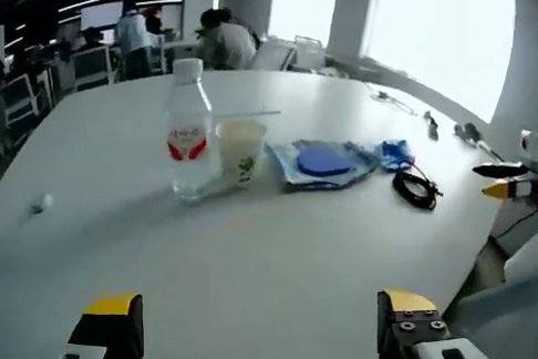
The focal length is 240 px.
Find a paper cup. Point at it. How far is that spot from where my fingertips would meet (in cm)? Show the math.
Where the fingertips would meet: pixel (248, 287), depth ≈ 12.4 cm
Paper cup: pixel (236, 153), depth ≈ 29.1 cm
Forward = object depth − fingertip depth = 29.1 − 12.4 = 16.7 cm
Right of the fingertips ≈ -1.8 cm
Down from the fingertips ≈ -10.5 cm
Straight-line distance = √(forward² + right² + down²) = √(16.7² + (-1.8)² + (-10.5)²) = 19.8 cm
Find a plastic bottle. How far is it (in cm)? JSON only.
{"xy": [189, 114], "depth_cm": 23.5}
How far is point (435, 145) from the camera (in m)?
0.640
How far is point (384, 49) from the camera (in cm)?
199.2
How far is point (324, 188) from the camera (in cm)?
35.9
